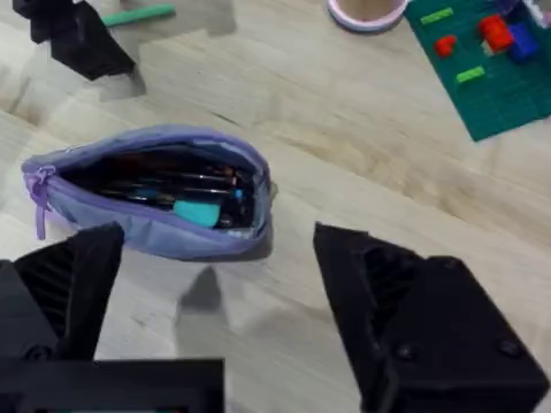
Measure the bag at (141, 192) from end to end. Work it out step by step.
Real span ≈ 19.0 cm
Edges: (29, 192), (269, 192)
Span in pixels = 269 - 29 = 240 px
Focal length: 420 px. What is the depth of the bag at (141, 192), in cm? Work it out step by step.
Depth = focal length · real span / span in pixels = 420 · 19.0 / 240 = 33.2 cm
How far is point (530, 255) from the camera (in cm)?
36.4
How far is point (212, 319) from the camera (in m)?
0.378
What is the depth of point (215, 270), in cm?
38.8
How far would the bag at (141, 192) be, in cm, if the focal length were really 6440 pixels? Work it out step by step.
Depth = focal length · real span / span in pixels = 6440 · 19.0 / 240 = 509.8 cm
